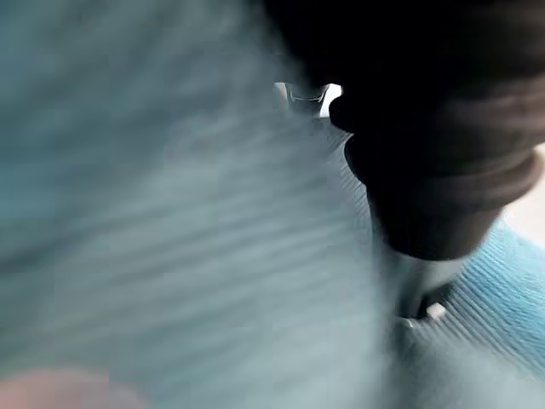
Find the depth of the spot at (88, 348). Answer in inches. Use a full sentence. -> In camera coordinates, the spot at (88, 348) has a depth of 5.5 inches.
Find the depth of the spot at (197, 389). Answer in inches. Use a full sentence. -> In camera coordinates, the spot at (197, 389) has a depth of 2.9 inches.
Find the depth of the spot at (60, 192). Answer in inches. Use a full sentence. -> In camera coordinates, the spot at (60, 192) has a depth of 3.3 inches.
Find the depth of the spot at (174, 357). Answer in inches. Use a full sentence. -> In camera coordinates, the spot at (174, 357) has a depth of 3.0 inches.
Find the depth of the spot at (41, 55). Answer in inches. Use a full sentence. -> In camera coordinates, the spot at (41, 55) has a depth of 4.0 inches.
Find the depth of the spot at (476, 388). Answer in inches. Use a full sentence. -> In camera coordinates, the spot at (476, 388) has a depth of 4.0 inches.
